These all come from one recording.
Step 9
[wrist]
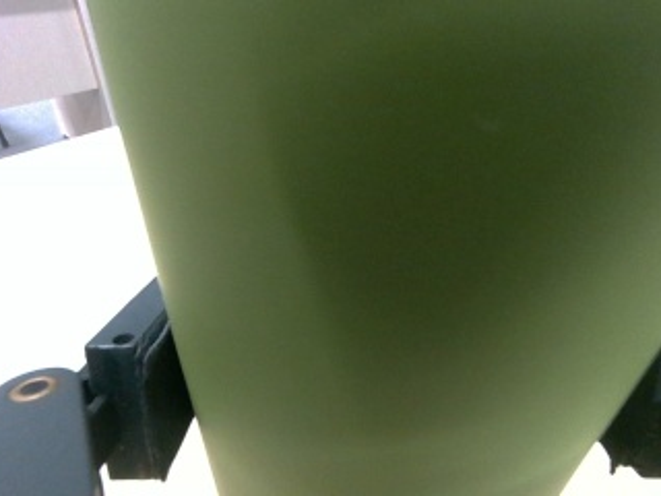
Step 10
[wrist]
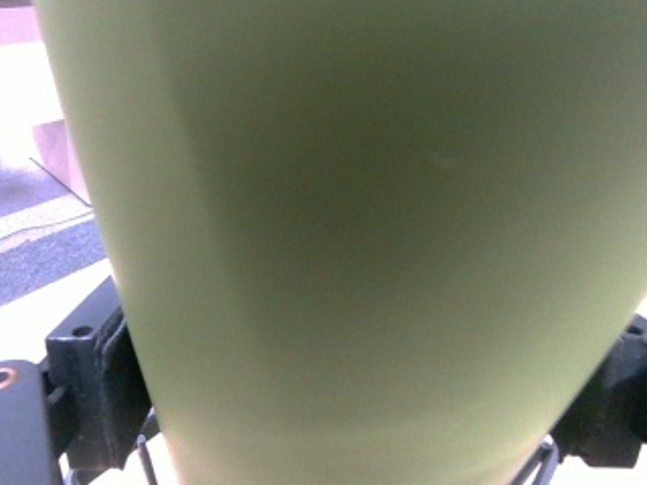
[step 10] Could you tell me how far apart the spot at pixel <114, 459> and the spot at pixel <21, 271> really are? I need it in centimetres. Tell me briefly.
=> About 140.6 cm apart.
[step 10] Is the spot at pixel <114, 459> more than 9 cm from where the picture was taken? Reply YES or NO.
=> NO
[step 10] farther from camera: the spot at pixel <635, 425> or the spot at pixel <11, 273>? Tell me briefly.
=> That would be the spot at pixel <11, 273>.
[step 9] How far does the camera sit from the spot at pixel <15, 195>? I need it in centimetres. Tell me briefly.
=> Approximately 30.2 cm.
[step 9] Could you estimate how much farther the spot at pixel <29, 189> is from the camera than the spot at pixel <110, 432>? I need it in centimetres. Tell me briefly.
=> Roughly 24.1 cm.
